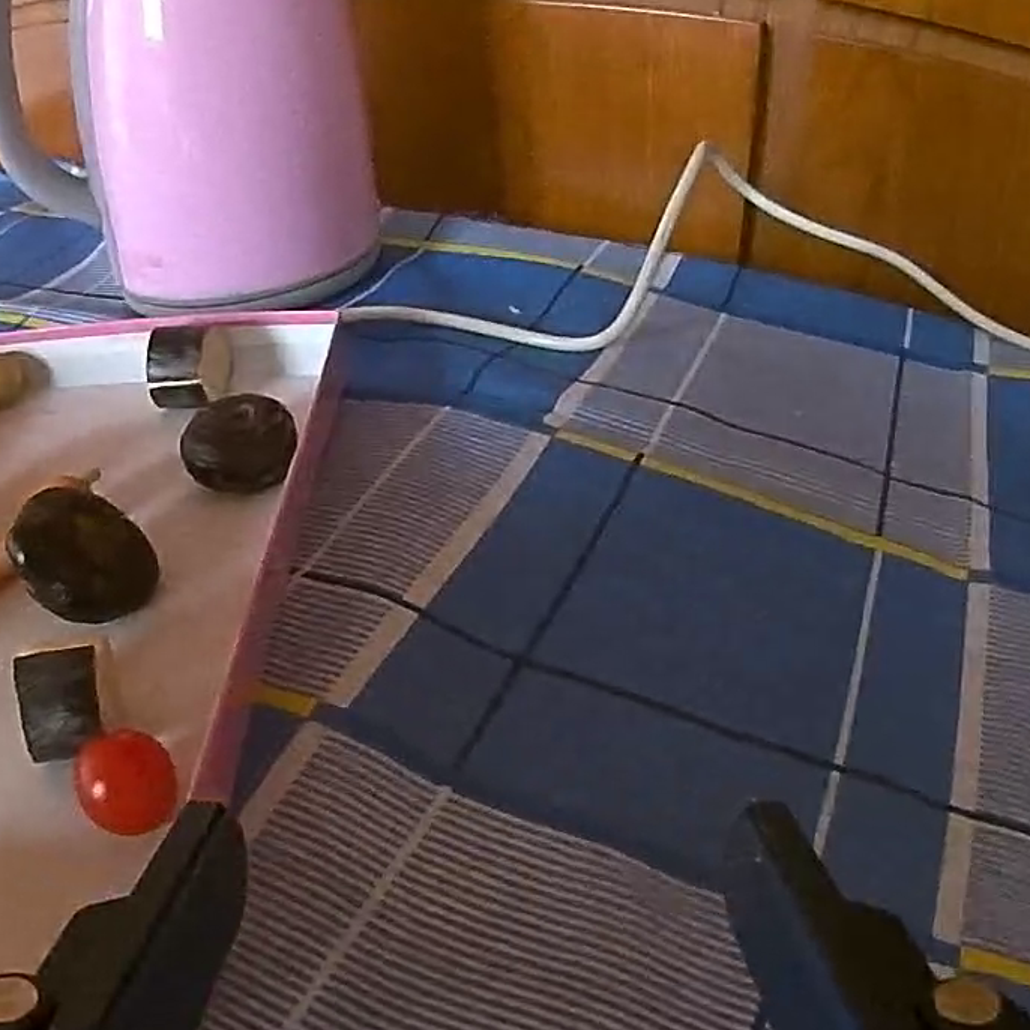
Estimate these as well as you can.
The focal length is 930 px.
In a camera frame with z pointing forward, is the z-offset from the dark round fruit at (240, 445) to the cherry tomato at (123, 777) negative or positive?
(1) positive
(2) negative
(2)
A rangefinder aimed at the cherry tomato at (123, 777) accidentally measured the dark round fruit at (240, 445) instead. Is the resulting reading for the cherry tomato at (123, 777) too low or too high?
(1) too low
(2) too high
(2)
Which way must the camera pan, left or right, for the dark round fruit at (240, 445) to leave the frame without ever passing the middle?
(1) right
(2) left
(1)
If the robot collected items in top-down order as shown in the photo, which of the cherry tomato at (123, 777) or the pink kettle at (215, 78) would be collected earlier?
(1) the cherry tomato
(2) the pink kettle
(2)
